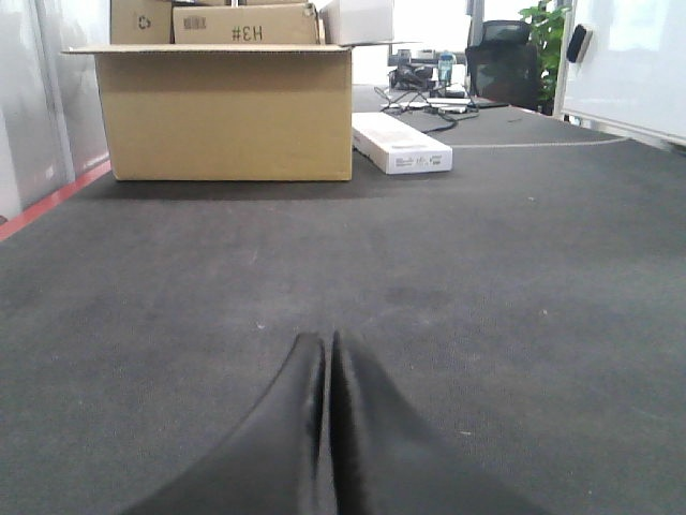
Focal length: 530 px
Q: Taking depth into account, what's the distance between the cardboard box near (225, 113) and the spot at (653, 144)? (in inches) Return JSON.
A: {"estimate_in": 41.6}
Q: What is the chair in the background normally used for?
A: Sitting on, usually at a desk.
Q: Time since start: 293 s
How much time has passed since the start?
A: 293 seconds have passed since the start.
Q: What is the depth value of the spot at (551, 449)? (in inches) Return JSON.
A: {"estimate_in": 13.7}
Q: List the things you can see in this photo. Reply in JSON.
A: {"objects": ["cardboard boxes", "white boxes", "office chair", "green plant", "whiteboard", "black cables", "dark floor", "gripper fingers"]}
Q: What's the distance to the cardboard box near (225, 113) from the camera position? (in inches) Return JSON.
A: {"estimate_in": 37.3}
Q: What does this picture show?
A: It shows a dark surface seen from behind a pair of dark gripper fingers, with boxes, cables, an office chair and a plant further back.
